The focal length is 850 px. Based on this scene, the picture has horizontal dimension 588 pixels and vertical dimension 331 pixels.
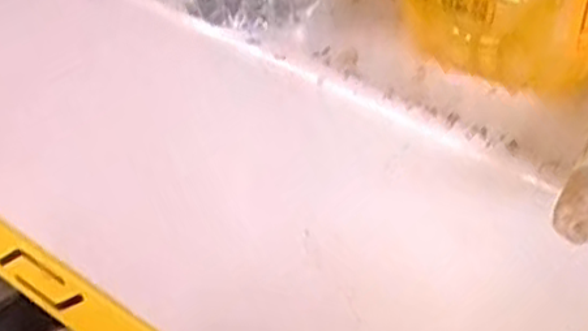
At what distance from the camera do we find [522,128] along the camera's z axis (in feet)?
0.84

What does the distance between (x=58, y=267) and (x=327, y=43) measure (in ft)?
0.85

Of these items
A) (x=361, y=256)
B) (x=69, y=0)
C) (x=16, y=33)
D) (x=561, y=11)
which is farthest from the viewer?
(x=16, y=33)

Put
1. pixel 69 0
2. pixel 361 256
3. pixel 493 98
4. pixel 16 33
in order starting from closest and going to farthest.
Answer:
pixel 493 98, pixel 361 256, pixel 69 0, pixel 16 33

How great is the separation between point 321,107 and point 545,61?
75mm

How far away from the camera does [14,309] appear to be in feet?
2.53

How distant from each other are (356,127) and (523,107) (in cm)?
5.3

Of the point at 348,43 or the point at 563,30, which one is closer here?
the point at 563,30

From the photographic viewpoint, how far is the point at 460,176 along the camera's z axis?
25.2 centimetres

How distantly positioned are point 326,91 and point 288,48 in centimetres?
2.1

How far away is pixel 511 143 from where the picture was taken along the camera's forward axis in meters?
0.25

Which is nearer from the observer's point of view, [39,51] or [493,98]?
[493,98]

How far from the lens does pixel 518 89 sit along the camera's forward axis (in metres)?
0.27

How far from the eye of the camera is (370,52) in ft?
0.94

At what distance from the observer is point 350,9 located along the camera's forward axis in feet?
1.02

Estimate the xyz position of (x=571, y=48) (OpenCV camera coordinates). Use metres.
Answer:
(0.083, -0.035, 0.250)

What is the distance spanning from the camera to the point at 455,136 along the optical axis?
25.5 cm

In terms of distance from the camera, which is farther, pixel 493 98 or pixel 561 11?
pixel 493 98

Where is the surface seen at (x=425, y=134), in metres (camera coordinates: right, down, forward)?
(0.041, -0.009, 0.261)

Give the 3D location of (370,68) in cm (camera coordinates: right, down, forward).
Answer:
(2.6, -3.2, 28.1)

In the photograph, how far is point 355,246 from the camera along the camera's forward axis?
1.008ft

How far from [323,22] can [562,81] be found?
0.09 m
